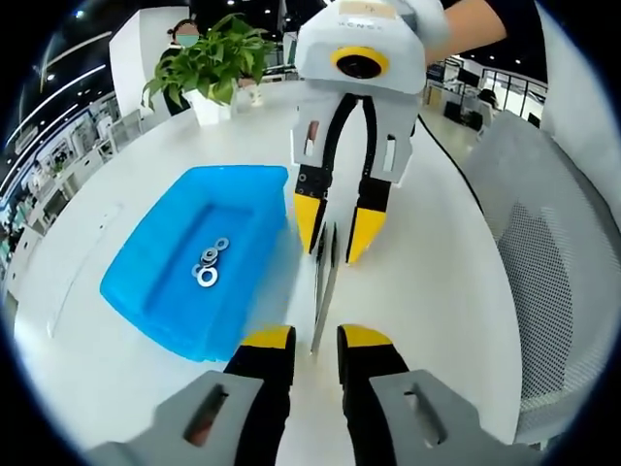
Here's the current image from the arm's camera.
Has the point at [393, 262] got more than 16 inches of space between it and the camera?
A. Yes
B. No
B
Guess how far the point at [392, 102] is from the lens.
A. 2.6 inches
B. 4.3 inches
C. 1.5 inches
B
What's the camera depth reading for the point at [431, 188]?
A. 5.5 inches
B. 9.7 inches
B
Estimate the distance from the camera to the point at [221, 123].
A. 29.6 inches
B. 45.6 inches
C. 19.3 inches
C
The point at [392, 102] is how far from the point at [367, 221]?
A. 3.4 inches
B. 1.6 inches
A
